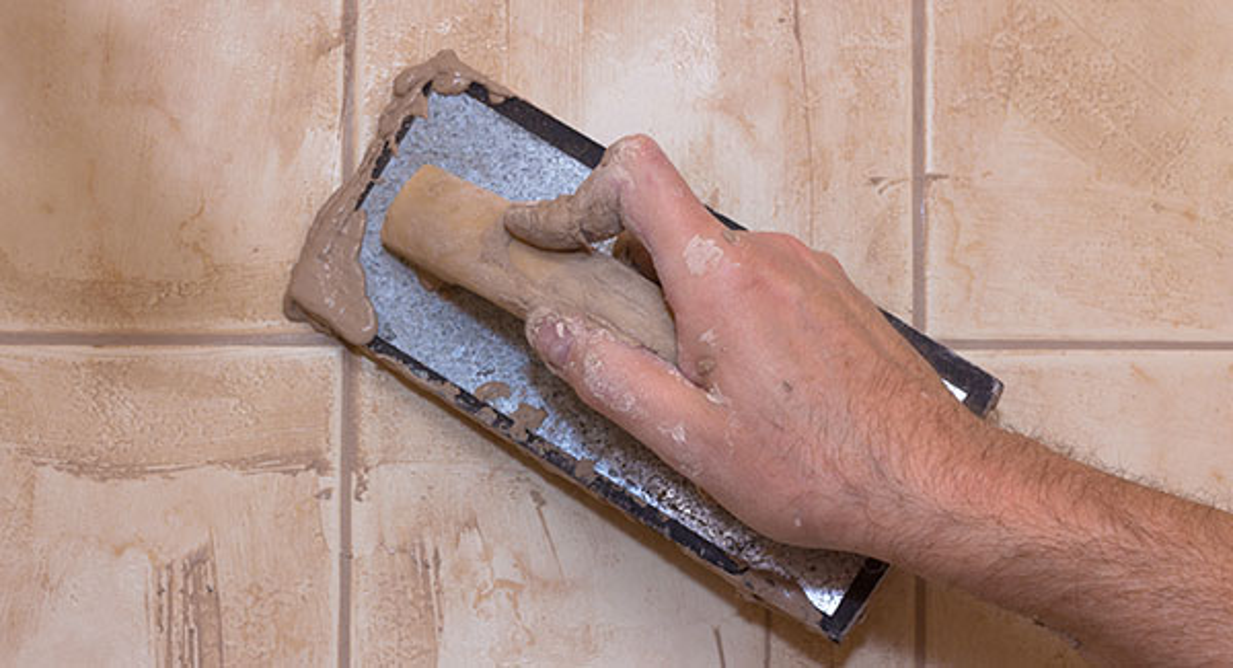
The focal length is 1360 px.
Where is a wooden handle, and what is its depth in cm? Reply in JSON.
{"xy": [514, 266], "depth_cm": 45.1}
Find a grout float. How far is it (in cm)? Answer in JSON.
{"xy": [344, 214], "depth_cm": 49.1}
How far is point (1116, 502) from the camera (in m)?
0.430
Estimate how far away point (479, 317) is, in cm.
48.7
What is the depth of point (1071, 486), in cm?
43.2
